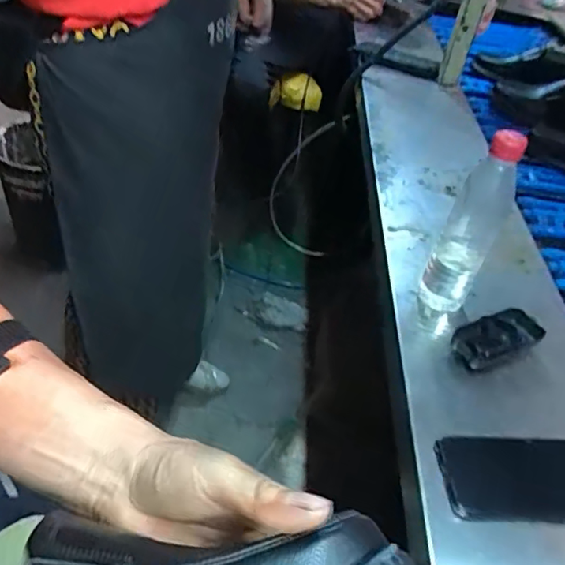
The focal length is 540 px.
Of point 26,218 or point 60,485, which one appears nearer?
point 60,485

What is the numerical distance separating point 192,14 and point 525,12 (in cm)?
196.1

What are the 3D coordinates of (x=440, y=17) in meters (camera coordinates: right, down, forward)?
(0.579, -0.972, 2.030)

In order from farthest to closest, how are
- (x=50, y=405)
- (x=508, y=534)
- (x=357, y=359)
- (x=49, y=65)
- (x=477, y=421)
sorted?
(x=357, y=359) > (x=49, y=65) > (x=477, y=421) > (x=508, y=534) > (x=50, y=405)

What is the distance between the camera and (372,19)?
1.730 m

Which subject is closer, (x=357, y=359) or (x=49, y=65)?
(x=49, y=65)

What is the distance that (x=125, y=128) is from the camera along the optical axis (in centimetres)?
66.8

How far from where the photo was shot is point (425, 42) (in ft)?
5.826

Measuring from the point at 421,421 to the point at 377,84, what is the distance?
103.1 cm

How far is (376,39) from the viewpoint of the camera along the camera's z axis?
158.9cm

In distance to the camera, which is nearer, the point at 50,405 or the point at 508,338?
the point at 50,405

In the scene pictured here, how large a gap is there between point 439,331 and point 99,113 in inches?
19.85

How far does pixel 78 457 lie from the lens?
0.292m

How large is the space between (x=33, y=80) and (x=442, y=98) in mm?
1003

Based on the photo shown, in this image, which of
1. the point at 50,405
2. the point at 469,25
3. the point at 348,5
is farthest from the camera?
the point at 348,5

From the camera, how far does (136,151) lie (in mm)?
695

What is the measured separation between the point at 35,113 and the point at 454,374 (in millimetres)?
611

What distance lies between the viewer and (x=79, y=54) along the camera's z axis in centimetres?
61.7

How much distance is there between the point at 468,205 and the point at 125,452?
0.510 meters

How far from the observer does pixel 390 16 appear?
1658 mm

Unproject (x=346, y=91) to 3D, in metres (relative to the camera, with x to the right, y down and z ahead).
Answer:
(0.166, -0.495, 1.425)

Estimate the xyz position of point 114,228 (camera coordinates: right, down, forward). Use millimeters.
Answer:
(-239, -77, 766)

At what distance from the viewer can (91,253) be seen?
81.2 centimetres
